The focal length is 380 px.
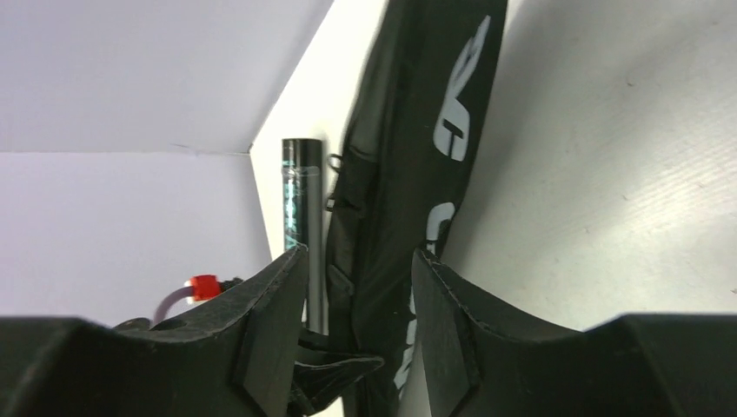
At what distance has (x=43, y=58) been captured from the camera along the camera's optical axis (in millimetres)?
584

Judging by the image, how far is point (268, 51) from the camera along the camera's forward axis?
69.2 cm

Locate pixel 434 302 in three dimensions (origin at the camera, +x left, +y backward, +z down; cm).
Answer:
(-1.9, -10.3, 2.6)

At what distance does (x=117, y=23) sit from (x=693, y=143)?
0.719m

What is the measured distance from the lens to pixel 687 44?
0.813ft

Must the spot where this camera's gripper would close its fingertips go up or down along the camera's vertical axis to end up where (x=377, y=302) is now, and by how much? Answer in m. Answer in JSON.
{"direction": "down", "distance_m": 0.058}

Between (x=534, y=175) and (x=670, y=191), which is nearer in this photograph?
(x=670, y=191)

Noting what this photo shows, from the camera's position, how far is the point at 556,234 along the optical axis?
32.6cm

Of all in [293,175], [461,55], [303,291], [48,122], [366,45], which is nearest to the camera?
[303,291]

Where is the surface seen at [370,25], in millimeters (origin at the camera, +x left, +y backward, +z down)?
(-7, -532, -258)

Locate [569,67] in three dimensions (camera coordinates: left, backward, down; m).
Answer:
(-0.170, -0.310, -0.117)

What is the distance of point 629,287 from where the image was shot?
28.0 cm

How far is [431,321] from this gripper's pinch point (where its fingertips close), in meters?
0.049

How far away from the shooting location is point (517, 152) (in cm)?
35.4

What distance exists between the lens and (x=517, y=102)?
1.153 ft

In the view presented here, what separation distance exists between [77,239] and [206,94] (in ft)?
1.254

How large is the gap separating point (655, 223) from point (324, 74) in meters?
0.525

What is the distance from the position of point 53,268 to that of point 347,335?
69.2 cm

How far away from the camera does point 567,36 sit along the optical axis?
1.021 ft

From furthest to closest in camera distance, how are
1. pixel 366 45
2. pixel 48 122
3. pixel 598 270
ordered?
pixel 48 122 > pixel 366 45 > pixel 598 270

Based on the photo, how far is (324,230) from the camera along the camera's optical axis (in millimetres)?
665

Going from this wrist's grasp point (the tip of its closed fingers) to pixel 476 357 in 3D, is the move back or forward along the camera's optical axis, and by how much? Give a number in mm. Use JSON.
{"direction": "back", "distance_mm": 83}

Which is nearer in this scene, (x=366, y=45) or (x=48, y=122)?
(x=366, y=45)

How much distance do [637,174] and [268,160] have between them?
2.411 feet

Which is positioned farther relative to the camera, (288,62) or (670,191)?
(288,62)

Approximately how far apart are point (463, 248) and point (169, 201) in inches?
27.39

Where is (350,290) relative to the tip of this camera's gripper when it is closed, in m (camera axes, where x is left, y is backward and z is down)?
(0.008, -0.122, 0.042)
